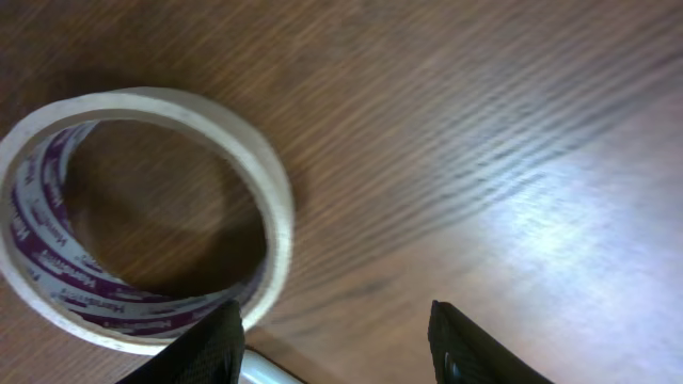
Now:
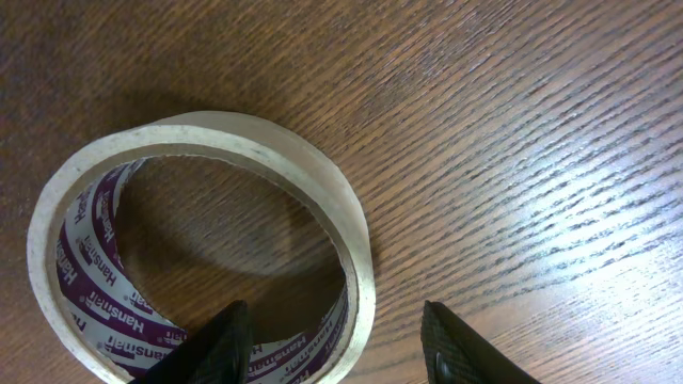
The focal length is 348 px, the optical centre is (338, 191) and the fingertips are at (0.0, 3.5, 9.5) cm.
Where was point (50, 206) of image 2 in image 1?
[3, 166]
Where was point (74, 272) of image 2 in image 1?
[26, 230]
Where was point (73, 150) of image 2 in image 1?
[18, 119]
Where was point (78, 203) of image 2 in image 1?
[28, 164]
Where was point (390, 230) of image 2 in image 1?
[308, 186]
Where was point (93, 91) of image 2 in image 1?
[35, 70]
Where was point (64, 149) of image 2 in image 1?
[9, 123]
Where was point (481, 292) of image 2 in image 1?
[390, 237]
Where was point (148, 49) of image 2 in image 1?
[86, 33]
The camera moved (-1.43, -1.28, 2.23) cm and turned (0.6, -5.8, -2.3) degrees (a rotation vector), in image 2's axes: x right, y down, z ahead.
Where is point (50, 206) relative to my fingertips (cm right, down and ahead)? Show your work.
In image 1: (3, 166)
Lens distortion: small
With the camera's turn undone = (3, 166) rotated by (-0.6, 5.8, 2.3) degrees = (66, 160)
Disparity in y = 160 − 206 = -46 px
Pixels from centre = 160 − 191 = -31 px
Depth = (focal length × move down − pixels from centre × move ahead) / disparity = (348 × (-1.28) − (-31) × 2.23) / (-46) = (-445.44 − (-69.13)) / (-46) = -376.31 / (-46) = 8.2 cm
Right of the camera = (x − centre x) × depth / focal length = (50 − 338) × 8.2 / 348 = -6.8 cm
Down from the camera = (y − centre y) × depth / focal length = (206 − 191) × 8.2 / 348 = 0.4 cm
From the fingertips = (right, down, depth) − fingertips = (-6.8, 0.4, 8.2) − (0.0, 3.5, 9.5) = (-6.8, -3.1, -1.3) cm
Would closing now pinch that exact spot? no
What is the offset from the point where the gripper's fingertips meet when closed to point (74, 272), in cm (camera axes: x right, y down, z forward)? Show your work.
In image 1: (26, 230)
Lens distortion: small
With the camera's turn undone = (26, 230) rotated by (-0.6, 5.8, 2.3) degrees = (83, 220)
Disparity in y = 220 − 272 = -52 px
Pixels from centre = 220 − 191 = 29 px
Depth = (focal length × move down − pixels from centre × move ahead) / disparity = (348 × (-1.28) − 29 × 2.23) / (-52) = (-445.44 − 64.67) / (-52) = -510.11 / (-52) = 9.8 cm
Right of the camera ≈ -7.6 cm
Down from the camera ≈ 2.3 cm
From the fingertips = (right, down, depth) − fingertips = (-7.6, 2.3, 9.8) − (0.0, 3.5, 9.5) = (-7.6, -1.2, 0.3) cm
Would closing now pinch that exact spot? no
